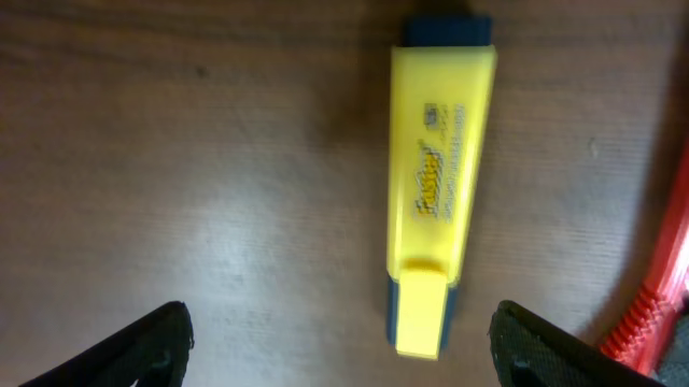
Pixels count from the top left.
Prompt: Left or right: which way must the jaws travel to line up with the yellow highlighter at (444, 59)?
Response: Right

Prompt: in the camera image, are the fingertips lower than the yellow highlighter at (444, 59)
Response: Yes

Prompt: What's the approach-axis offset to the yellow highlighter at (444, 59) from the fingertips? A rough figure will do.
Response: 2cm

